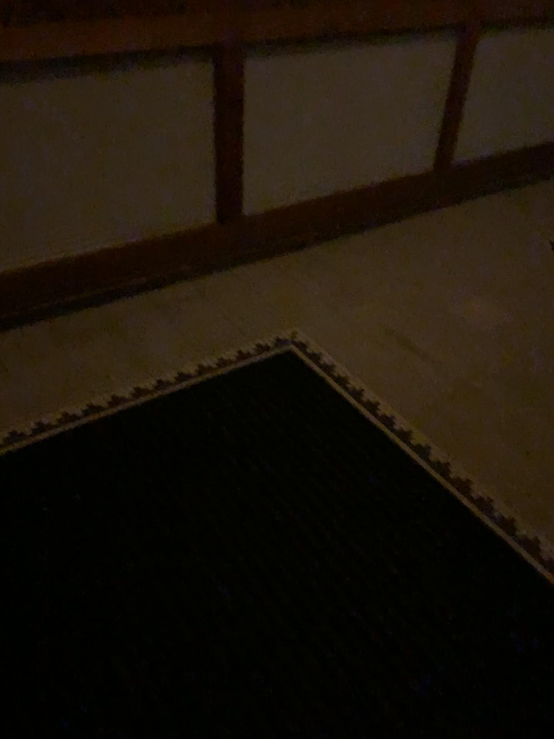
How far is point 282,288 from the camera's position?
2559mm

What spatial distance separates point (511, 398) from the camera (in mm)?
2059

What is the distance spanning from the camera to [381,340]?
2283 mm

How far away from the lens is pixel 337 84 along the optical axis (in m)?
2.59

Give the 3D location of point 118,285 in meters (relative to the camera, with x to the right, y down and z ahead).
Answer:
(-0.63, -0.30, 2.45)

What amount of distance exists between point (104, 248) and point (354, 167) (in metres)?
1.27

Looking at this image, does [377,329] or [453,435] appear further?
[377,329]

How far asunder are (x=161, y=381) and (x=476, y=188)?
226 cm

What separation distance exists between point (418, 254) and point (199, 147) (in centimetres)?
113

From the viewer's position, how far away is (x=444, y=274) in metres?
2.72

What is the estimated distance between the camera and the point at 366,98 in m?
2.72

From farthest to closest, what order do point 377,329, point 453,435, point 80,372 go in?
point 377,329, point 80,372, point 453,435

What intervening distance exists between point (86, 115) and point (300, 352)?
3.56ft

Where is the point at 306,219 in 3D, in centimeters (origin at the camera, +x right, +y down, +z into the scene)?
(14, -66, 287)

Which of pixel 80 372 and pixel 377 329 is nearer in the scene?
pixel 80 372

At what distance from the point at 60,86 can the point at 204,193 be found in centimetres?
69

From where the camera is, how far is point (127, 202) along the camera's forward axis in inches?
91.3

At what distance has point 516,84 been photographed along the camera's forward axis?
10.8 ft

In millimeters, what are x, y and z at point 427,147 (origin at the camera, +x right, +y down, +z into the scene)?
(760, -1077, 3088)

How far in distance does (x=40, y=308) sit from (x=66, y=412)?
60cm

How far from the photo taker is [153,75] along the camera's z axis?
2115 mm

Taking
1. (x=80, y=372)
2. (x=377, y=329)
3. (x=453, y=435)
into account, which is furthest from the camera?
(x=377, y=329)
